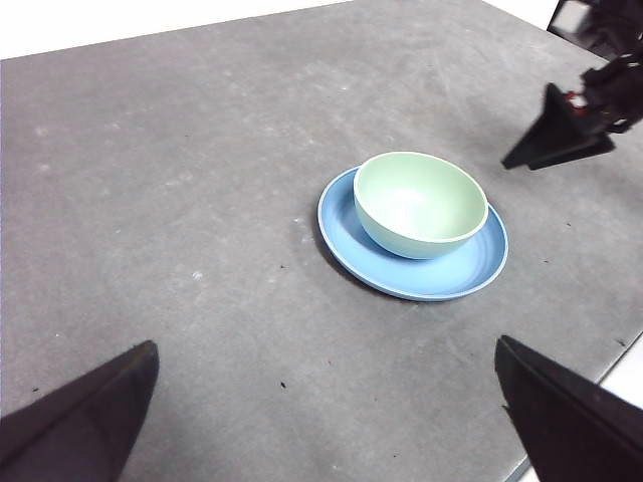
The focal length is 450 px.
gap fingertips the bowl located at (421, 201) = 41.8 centimeters
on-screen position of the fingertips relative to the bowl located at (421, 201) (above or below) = below
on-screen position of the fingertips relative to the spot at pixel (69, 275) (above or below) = below
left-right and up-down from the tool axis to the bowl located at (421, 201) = 10.5 centimeters right and 6.8 centimeters down
